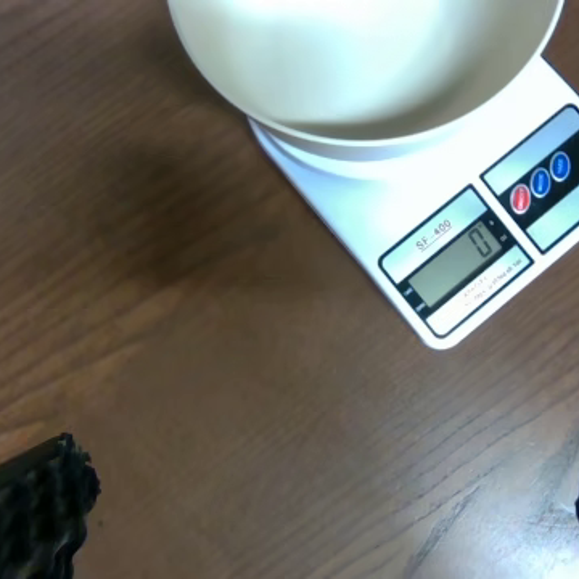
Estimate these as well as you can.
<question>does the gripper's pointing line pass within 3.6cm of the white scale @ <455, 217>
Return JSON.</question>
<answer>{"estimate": false}</answer>
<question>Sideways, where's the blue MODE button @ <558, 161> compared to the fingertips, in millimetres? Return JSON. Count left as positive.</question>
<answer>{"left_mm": -121}</answer>
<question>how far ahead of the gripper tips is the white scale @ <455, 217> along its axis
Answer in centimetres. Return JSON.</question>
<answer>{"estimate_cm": 20.4}</answer>
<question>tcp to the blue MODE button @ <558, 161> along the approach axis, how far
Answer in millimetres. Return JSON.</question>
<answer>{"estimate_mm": 220}</answer>
